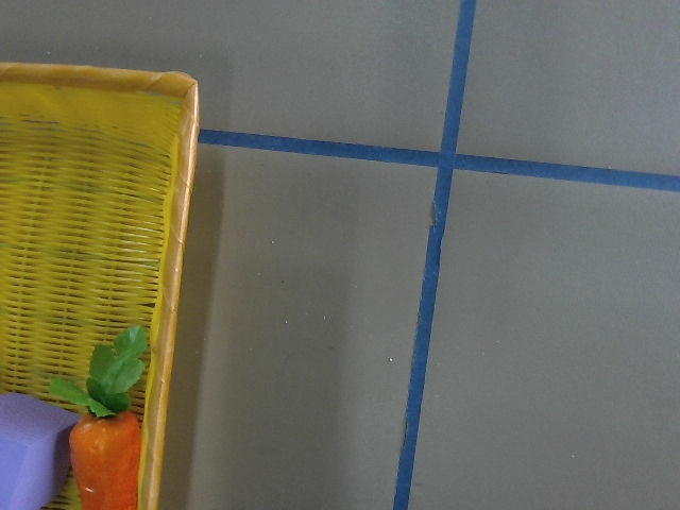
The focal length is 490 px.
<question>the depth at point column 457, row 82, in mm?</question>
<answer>330 millimetres</answer>
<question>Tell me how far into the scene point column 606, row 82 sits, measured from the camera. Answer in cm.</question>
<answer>32.0 centimetres</answer>
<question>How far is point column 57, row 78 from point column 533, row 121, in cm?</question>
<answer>29.8 centimetres</answer>
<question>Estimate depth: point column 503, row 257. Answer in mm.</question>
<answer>330 millimetres</answer>
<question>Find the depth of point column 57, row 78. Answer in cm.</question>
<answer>29.1 centimetres</answer>
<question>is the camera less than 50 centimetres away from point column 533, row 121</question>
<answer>yes</answer>
